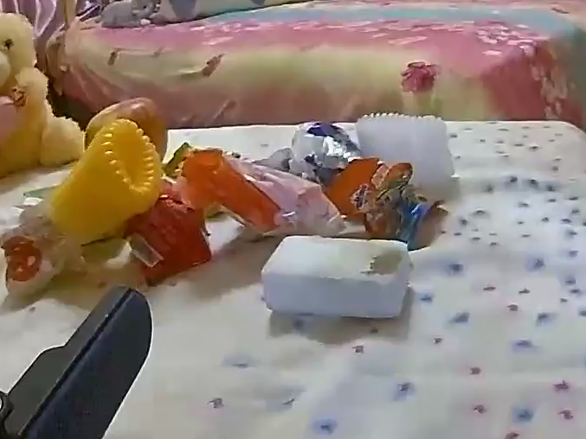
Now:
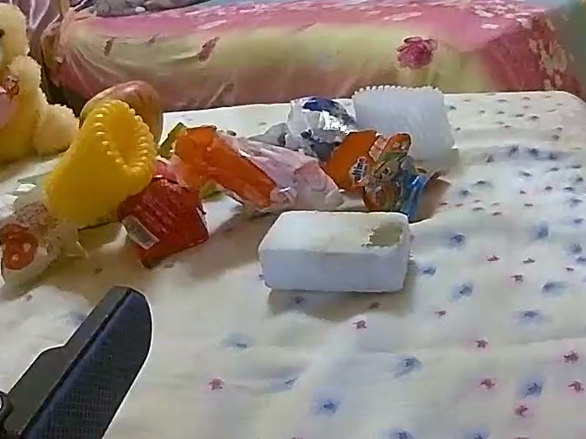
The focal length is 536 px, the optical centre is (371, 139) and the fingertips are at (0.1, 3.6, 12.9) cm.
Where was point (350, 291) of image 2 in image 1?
[349, 316]
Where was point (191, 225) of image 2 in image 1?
[195, 245]
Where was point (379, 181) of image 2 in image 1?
[380, 208]
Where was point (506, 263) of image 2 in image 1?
[502, 292]
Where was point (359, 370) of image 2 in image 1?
[357, 393]
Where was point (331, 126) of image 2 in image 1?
[335, 152]
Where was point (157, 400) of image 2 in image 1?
[158, 415]
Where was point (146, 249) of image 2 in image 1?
[150, 267]
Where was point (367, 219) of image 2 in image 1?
[368, 246]
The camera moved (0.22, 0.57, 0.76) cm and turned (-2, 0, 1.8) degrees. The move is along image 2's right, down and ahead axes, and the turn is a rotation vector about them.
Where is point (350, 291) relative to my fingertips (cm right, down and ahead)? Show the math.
Same point in image 1: (349, 316)
Lens distortion: small
With the camera's turn undone = (349, 316) rotated by (2, 0, -1.8) degrees = (354, 296)
Parallax in y = 296 − 291 = 5 px, too small to triangulate
Estimated depth ≈ 25.9 cm
Right of the camera ≈ -1.1 cm
Down from the camera ≈ 7.6 cm
Offset = (right, down, depth) − fingertips = (-1.1, 7.6, 25.9) − (0.1, 3.6, 12.9) = (-1.2, 4.0, 13.0) cm
Is that point where the fingertips would close? no
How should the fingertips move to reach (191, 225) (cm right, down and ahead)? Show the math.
Same point in image 1: (195, 245)
Lens distortion: small
With the camera's turn undone = (195, 245) rotated by (2, 0, -1.8) degrees = (199, 231)
Parallax in x = 199 − 191 = 8 px, too small to triangulate
Estimated depth ≈ 31.2 cm
Right of the camera ≈ -11.0 cm
Down from the camera ≈ 5.3 cm
Offset = (right, down, depth) − fingertips = (-11.0, 5.3, 31.2) − (0.1, 3.6, 12.9) = (-11.1, 1.7, 18.3) cm
Is that point where the fingertips would close? no
